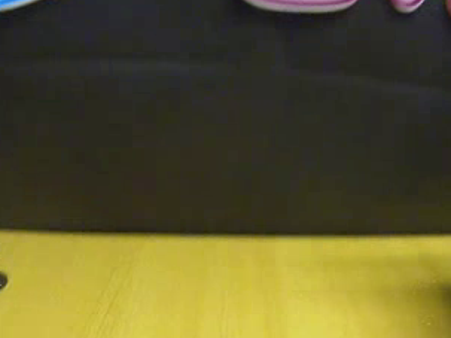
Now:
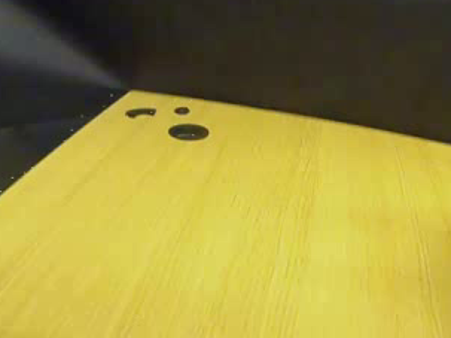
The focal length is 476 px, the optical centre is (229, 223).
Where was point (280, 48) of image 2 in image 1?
[61, 166]
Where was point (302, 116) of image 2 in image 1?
[116, 233]
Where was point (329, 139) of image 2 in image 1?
[140, 262]
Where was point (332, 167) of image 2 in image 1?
[133, 306]
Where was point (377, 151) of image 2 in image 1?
[198, 267]
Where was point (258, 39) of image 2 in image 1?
[34, 160]
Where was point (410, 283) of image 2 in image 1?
out of view
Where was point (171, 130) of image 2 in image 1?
out of view
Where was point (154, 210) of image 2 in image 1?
out of view
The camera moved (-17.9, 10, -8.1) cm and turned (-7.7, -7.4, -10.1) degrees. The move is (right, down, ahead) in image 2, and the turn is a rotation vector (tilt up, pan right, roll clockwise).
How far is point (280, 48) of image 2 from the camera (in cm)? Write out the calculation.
Match in image 1: (61, 166)
Lens distortion: too large to triangulate
Depth ≈ 62.2 cm
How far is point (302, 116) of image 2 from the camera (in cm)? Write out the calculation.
Match in image 1: (116, 233)
Lens distortion: too large to triangulate
Depth ≈ 72.3 cm
